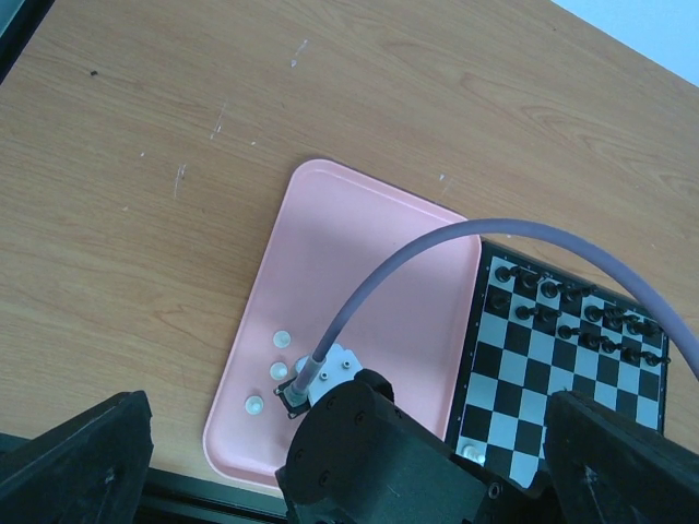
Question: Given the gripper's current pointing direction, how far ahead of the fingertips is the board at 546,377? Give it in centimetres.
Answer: 29.3 centimeters.

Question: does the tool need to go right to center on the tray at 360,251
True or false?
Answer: True.

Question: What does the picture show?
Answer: A robot gripper is over a wooden table holding a pink tray with a few small whitish pieces and a chessboard with black pieces set up on it.

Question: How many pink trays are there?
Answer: One

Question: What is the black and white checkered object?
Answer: A chessboard

